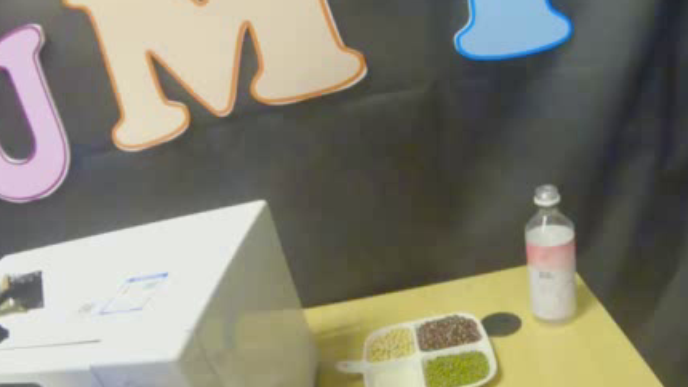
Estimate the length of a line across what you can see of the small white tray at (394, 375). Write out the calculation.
True size ≈ 17.6 cm
Edge pixels: (351, 374), (492, 345)
Size in the image = sqrt((492 - 351)^2 + (374 - 345)^2) = 144 px
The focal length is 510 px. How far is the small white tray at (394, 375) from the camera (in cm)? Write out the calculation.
Distance = focal length * true size / size in the image = 510 * 17.6 / 144 = 62.3 cm
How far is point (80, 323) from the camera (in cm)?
35.6
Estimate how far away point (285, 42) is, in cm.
58.7
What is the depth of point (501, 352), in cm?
60.5
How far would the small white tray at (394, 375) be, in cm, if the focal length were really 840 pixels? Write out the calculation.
Distance = focal length * true size / size in the image = 840 * 17.6 / 144 = 102.7 cm
